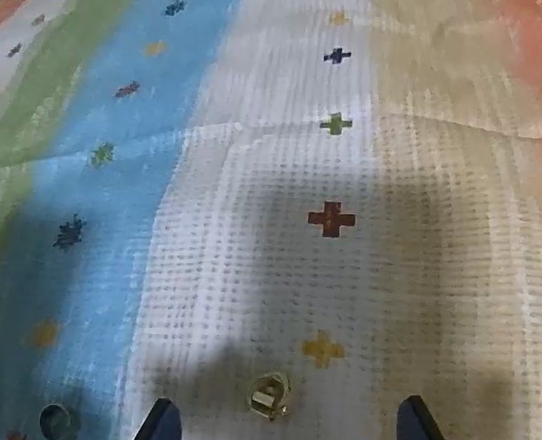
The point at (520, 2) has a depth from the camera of 28.3 centimeters.
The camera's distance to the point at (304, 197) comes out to 20.4 centimeters.
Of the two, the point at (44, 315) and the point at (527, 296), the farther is the point at (44, 315).
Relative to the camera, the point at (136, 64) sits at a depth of 31.0 centimeters.
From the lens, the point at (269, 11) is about 31.3 centimeters away.
